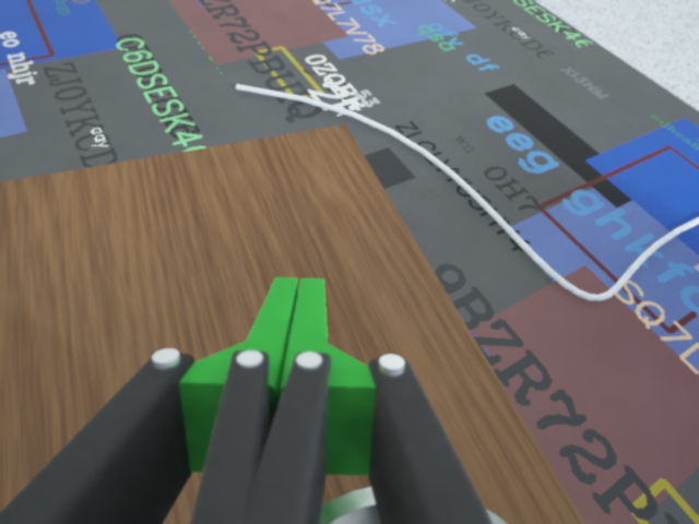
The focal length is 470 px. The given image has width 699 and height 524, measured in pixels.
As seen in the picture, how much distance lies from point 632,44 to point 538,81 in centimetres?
250.9

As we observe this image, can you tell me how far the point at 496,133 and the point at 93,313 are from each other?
0.296 m

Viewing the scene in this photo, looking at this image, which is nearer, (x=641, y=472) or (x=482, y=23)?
(x=641, y=472)

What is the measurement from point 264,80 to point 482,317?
24.4 cm

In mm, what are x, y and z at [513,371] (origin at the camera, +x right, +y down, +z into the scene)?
(84, 56, 241)

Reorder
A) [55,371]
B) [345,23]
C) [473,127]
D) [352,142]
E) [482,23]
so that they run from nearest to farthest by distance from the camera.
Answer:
[55,371]
[352,142]
[473,127]
[345,23]
[482,23]

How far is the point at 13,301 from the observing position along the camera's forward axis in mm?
232

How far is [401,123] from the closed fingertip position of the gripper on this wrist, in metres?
0.257

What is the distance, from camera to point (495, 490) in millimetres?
206

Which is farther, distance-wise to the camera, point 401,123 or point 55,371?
point 401,123

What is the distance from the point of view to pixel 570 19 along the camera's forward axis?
2453 mm

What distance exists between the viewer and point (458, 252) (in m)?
0.284

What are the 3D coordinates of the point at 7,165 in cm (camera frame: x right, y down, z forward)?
(-20.6, -5.8, 28.4)

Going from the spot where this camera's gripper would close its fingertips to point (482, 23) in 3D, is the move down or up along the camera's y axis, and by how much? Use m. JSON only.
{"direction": "up", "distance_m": 0.247}

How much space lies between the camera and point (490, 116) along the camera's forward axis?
1.215 ft

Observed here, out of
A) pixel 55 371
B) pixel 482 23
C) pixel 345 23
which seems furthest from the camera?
pixel 482 23

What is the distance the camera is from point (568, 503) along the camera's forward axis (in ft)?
0.677

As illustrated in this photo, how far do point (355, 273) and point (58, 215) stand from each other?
0.171 metres

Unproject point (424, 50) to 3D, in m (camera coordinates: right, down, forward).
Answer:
(0.066, -0.187, 0.417)

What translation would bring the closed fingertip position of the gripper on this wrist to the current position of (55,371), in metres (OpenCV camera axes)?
(-0.120, 0.036, 0.086)

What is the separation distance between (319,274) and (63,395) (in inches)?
5.23

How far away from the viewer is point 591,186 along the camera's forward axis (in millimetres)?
335

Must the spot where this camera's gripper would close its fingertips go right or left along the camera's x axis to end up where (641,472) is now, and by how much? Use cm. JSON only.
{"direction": "right", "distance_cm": 14.9}

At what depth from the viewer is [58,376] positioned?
0.214 m

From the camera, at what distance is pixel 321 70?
1.250 ft

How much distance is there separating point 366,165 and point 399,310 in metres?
0.114
